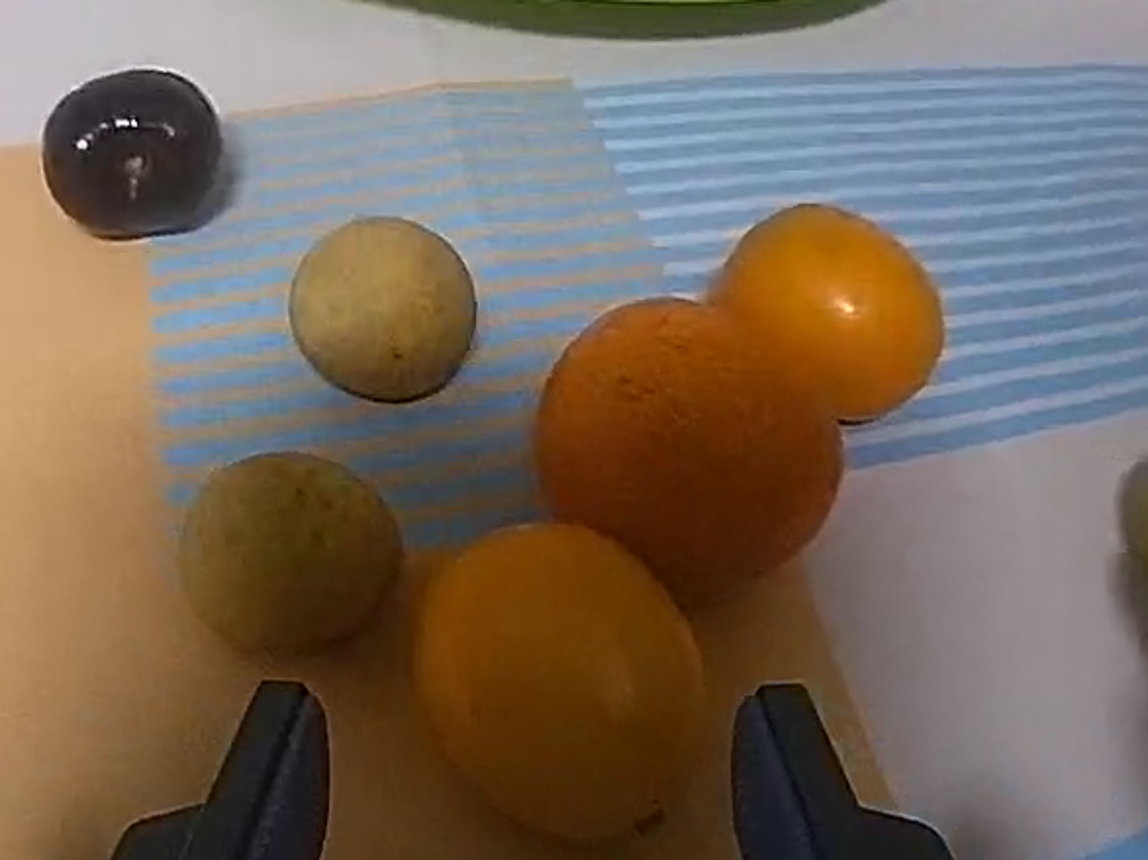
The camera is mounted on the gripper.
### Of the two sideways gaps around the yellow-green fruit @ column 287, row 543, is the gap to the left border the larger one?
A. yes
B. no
B.

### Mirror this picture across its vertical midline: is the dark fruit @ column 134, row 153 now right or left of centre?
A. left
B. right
B.

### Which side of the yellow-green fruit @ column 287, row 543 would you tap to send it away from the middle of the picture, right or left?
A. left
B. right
B.

